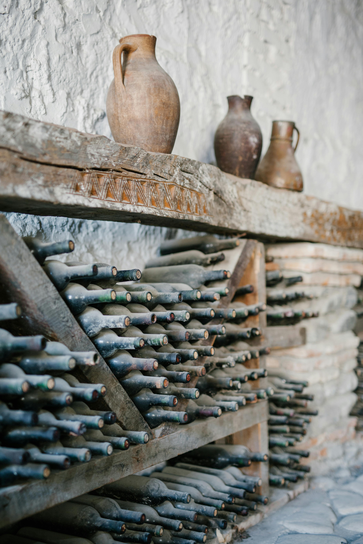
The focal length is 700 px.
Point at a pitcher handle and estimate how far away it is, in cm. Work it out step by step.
Position in the image: (119, 65)
Edges: (116, 93), (122, 43)
Apparent size = sqrt((122 - 116)^2 + (93 - 43)^2) = 50 px
Actual size: about 12.0 cm
Depth = focal length * actual size / apparent size = 700 * 12.0 / 50 = 168.0 cm
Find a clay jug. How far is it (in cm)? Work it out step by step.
Position in the image: (142, 97)
Edges: (131, 35), (152, 150)
Apparent size = sqrt((152 - 131)^2 + (150 - 35)^2) = 117 px
Actual size: about 28.4 cm
Depth = focal length * actual size / apparent size = 700 * 28.4 / 117 = 169.9 cm
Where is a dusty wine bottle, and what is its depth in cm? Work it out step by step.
Position in the image: (75, 519)
Edges: (31, 516), (124, 526)
Apparent size = sqrt((124 - 31)^2 + (526 - 516)^2) = 94 px
Actual size: about 20.1 cm
Depth = focal length * actual size / apparent size = 700 * 20.1 / 94 = 149.7 cm
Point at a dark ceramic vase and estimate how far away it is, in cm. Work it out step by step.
Position in the image: (238, 139)
Edges: (238, 97), (238, 176)
Apparent size = 176 - 97 = 79 px
Actual size: about 23.7 cm
Depth = focal length * actual size / apparent size = 700 * 23.7 / 79 = 210.0 cm
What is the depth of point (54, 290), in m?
1.381
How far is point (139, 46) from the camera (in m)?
1.734
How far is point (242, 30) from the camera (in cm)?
257.2
